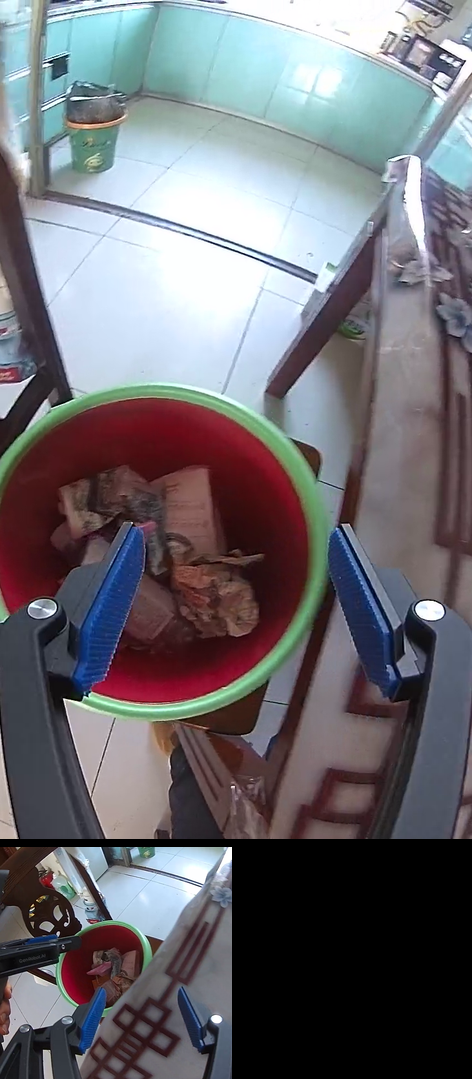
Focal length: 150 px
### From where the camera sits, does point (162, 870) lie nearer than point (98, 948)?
no

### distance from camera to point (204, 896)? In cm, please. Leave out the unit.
25.6

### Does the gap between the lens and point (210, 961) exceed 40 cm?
no

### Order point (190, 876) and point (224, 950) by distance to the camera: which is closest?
point (224, 950)

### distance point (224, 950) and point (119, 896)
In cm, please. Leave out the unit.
129.6

